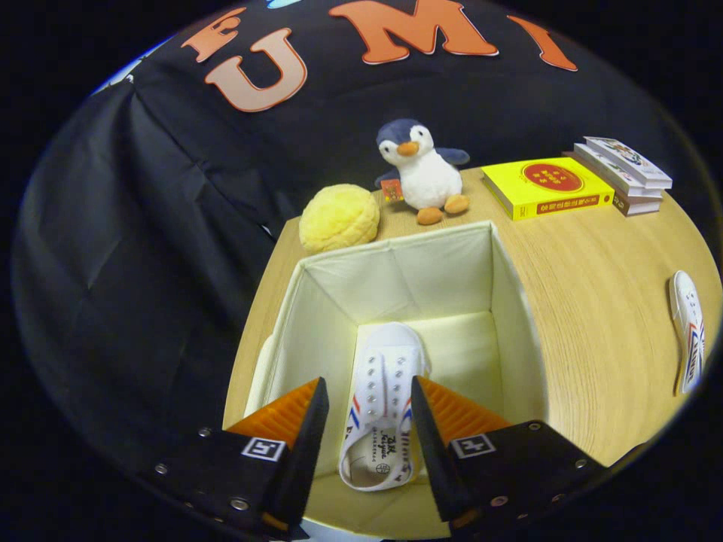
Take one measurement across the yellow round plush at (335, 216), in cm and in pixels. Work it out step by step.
Actual size ≈ 16.0 cm
Endpoints: (298, 224), (380, 208)
Apparent size = √((380 - 298)² + (224 - 208)²) = 84 px
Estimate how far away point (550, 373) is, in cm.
21.4
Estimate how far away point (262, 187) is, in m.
0.799
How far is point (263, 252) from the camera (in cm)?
93.2
